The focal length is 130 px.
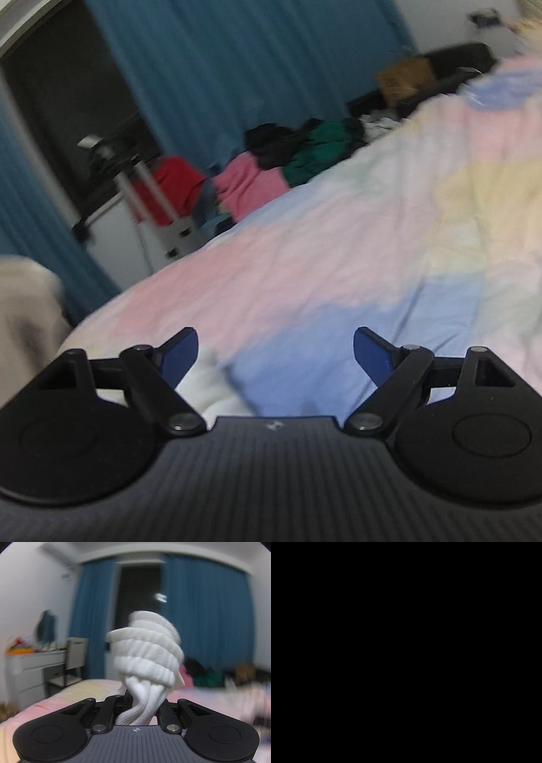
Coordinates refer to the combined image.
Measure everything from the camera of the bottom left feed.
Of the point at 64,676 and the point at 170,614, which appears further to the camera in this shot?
the point at 170,614

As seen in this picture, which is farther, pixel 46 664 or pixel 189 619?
pixel 189 619

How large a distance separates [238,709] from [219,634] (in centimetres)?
141.5

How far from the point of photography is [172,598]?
1610 millimetres

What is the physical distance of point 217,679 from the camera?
1.128 metres

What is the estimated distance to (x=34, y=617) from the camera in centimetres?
120.7

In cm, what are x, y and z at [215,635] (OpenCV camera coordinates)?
(111.5, -36.3, 154.3)

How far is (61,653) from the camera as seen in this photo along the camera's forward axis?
1.421 meters

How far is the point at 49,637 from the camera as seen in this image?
5.165ft

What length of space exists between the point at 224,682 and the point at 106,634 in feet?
5.622

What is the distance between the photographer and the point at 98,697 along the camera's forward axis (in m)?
0.596

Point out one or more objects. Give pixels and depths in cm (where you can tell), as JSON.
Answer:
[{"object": "blue curtains", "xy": [208, 618], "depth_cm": 154.0}, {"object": "ribbed white cuff", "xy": [147, 651]}]

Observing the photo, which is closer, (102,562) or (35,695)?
(35,695)

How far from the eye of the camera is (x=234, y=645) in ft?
4.868

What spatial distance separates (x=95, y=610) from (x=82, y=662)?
35.32 inches

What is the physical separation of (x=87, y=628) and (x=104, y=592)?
0.637 meters

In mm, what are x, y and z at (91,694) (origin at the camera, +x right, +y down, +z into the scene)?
(-235, 173, 610)

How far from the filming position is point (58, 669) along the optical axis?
1795mm
